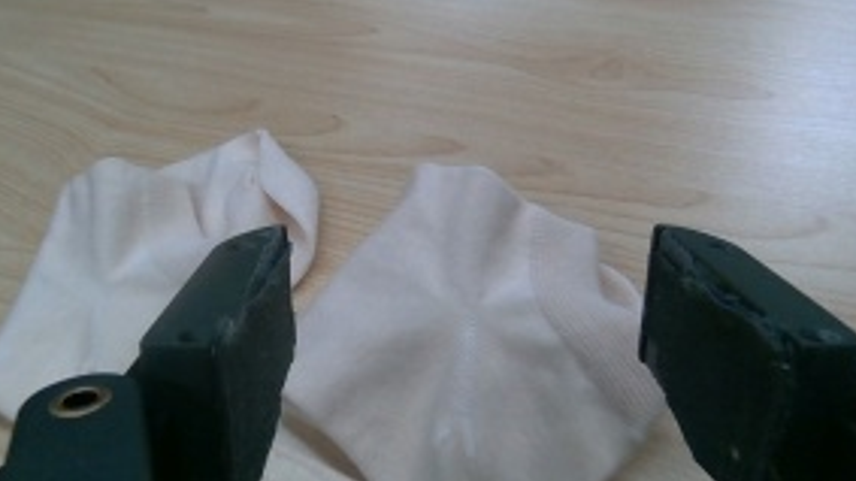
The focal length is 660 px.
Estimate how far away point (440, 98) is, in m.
0.259
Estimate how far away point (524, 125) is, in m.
0.240
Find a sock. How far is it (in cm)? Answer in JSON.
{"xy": [473, 382], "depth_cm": 16.4}
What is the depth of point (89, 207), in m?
0.216
